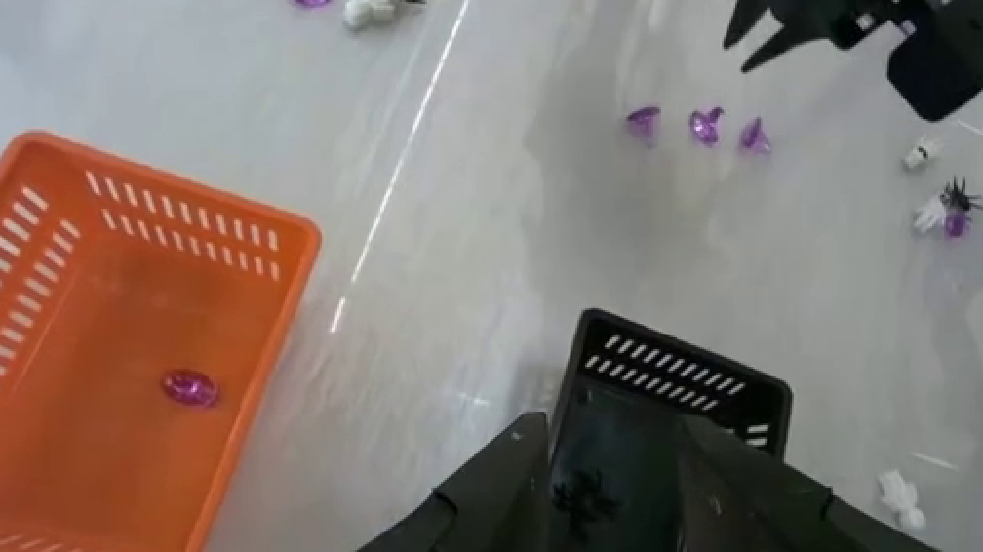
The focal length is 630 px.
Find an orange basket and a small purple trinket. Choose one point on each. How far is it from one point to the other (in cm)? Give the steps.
Orange basket: pixel (116, 276), depth ~ 27.8 cm
Small purple trinket: pixel (190, 387), depth ~ 27.3 cm
Gap across the image ~ 6.1 cm
Depth gap = 27.8 - 27.3 = 0.5 cm
Total distance = sqrt(gap across the image**2 + depth gap**2) = sqrt(6.1**2 + 0.5**2) = 6.1 cm
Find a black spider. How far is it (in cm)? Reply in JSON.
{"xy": [580, 500], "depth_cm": 31.5}
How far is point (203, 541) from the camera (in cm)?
21.6
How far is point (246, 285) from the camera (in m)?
0.292
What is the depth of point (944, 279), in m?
0.437
